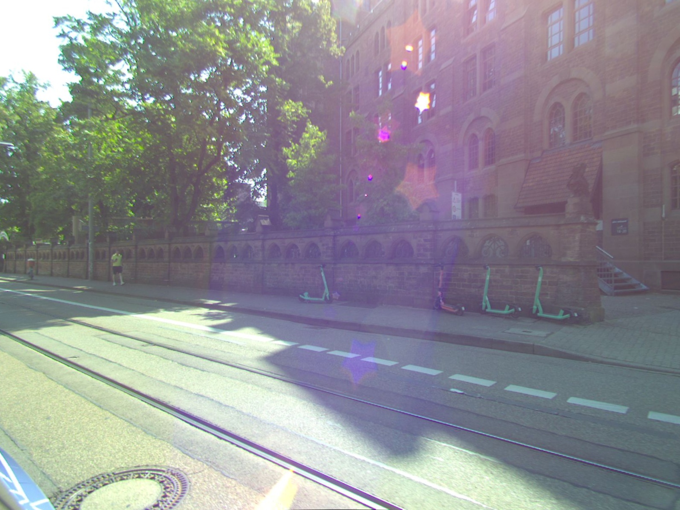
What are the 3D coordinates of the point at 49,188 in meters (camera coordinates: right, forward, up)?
(-28.52, 41.74, 6.32)

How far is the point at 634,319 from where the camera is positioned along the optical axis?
889 centimetres

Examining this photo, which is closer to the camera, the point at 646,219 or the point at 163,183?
the point at 646,219

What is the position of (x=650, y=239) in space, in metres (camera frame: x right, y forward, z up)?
(11.15, 15.18, 0.54)

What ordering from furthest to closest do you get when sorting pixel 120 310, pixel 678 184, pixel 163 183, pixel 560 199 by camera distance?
1. pixel 163 183
2. pixel 560 199
3. pixel 678 184
4. pixel 120 310

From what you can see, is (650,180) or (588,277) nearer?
(588,277)

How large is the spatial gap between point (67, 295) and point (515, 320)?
19.0 m

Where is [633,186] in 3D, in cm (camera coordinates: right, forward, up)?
(1072, 1541, 243)

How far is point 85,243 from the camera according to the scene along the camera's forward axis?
2725 centimetres

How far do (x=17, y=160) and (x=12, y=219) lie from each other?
6693 millimetres

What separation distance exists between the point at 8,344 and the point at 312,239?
8416 millimetres

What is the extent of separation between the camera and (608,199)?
16.3m

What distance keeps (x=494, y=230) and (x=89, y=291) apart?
18531 millimetres

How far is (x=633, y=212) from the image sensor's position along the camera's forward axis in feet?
50.1

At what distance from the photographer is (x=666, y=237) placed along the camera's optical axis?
1481cm

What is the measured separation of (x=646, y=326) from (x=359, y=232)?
7298 millimetres

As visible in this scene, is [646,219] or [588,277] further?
[646,219]

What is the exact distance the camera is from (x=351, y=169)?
36.4 meters

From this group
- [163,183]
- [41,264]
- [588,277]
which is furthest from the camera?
[41,264]

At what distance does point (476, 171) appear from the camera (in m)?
23.1

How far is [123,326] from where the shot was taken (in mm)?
9523

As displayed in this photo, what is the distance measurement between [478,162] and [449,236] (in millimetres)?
13817

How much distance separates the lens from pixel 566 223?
29.5ft
